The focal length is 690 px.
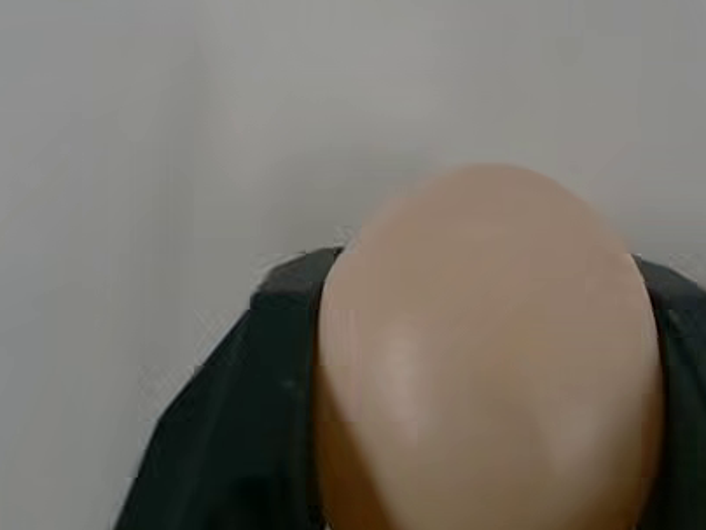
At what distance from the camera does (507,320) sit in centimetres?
6.6

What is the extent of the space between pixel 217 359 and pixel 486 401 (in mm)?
26

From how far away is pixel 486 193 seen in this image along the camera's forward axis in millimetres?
75

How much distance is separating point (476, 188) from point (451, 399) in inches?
0.98

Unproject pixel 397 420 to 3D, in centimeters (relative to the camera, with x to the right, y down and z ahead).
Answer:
(0.4, 1.4, 6.5)

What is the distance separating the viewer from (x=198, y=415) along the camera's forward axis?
0.210 feet

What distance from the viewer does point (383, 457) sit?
0.215 feet

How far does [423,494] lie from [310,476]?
1.1 cm

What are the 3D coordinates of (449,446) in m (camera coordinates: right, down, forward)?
(0.009, 0.017, 0.063)

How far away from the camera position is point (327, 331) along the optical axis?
0.234 feet

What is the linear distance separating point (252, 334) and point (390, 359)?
14 millimetres

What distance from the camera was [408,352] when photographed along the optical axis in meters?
0.07

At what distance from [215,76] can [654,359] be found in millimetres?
104

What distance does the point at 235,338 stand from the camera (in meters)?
0.07

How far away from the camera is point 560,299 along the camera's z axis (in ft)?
0.22

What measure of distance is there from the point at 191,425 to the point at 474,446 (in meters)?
0.03

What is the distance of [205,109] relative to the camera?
137 millimetres

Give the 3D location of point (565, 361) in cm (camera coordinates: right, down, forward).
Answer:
(2.0, 0.9, 6.4)
